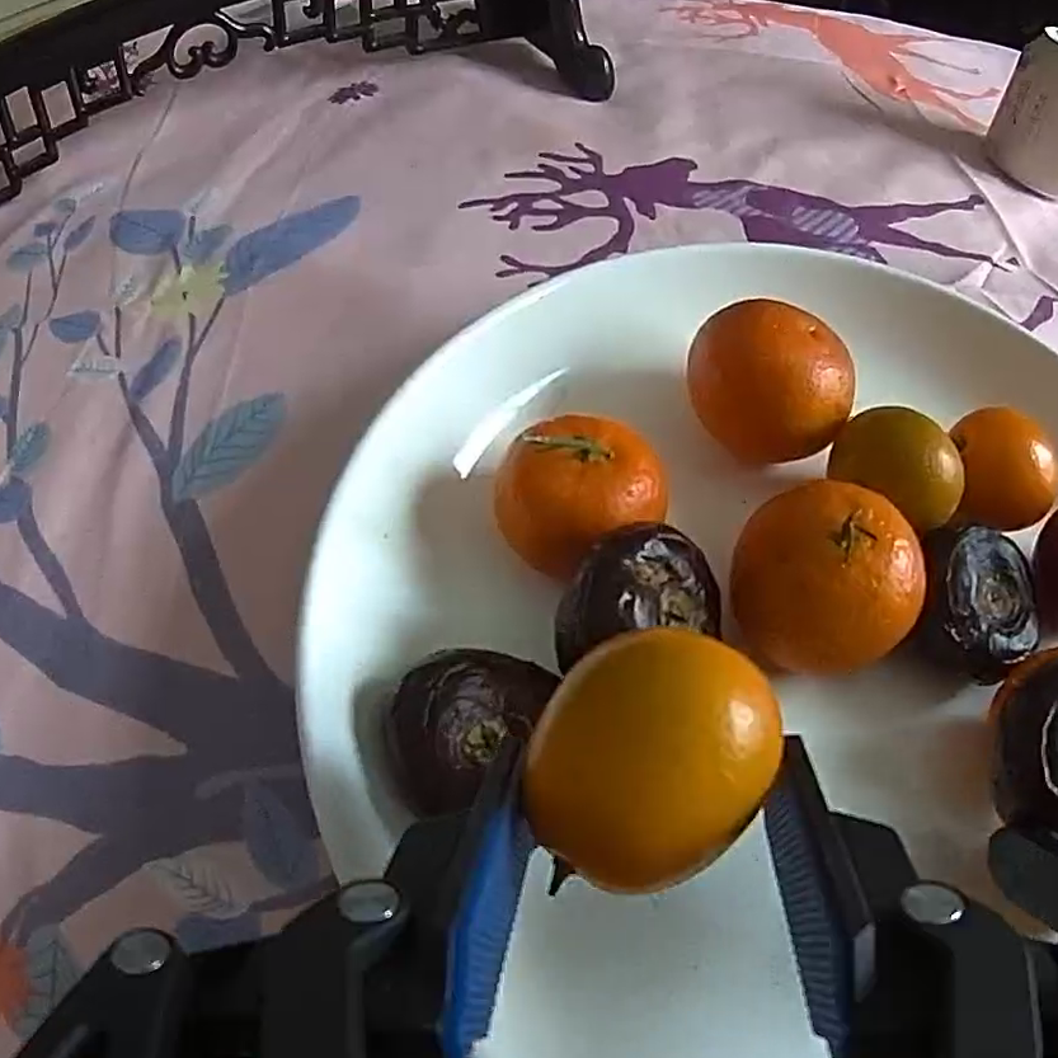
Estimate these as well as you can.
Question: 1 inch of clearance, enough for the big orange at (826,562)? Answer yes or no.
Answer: No

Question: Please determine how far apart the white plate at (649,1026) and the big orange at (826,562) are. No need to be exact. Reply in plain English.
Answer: The direct distance between the white plate at (649,1026) and the big orange at (826,562) works out to 4 inches.

